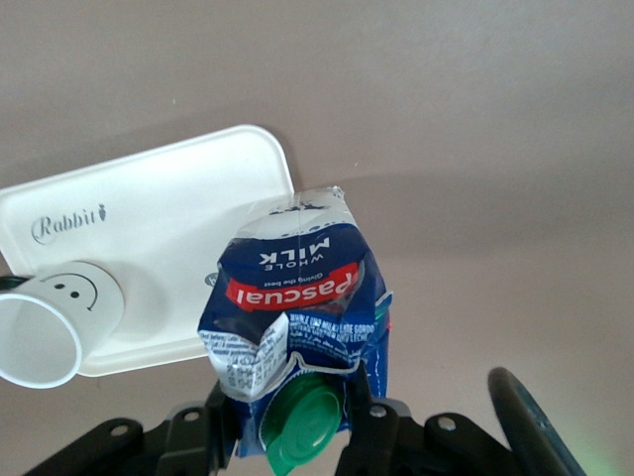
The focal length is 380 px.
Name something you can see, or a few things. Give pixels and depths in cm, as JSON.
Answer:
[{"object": "green cap", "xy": [300, 427], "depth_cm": 13.3}]

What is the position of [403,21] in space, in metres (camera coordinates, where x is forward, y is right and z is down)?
(0.315, 0.070, -0.181)

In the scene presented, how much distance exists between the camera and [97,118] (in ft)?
1.156

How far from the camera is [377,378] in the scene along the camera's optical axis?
159mm

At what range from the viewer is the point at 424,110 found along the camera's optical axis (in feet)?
1.109

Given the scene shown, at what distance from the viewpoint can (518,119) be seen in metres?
0.336

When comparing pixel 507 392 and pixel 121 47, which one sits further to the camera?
pixel 121 47

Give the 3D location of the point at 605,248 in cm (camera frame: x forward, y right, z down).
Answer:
(37.2, 28.1, 0.9)

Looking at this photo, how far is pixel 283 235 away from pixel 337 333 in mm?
67

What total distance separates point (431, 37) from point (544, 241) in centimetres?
22.0

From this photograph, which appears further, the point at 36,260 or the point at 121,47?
the point at 36,260

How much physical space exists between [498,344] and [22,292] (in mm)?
461

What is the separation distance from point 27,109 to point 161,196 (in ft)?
0.473

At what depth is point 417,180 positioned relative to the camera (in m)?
0.359

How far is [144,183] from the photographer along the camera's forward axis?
367 mm

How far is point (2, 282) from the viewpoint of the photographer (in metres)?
0.390

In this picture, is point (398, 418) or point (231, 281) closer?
point (398, 418)

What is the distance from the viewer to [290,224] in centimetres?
19.3
